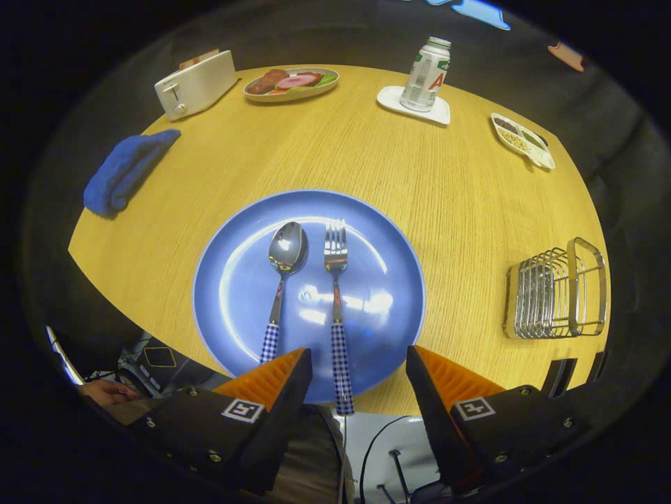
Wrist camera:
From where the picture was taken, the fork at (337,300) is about 192 millimeters away.
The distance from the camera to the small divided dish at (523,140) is 294 millimeters.
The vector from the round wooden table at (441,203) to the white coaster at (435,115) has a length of 238 millimeters.
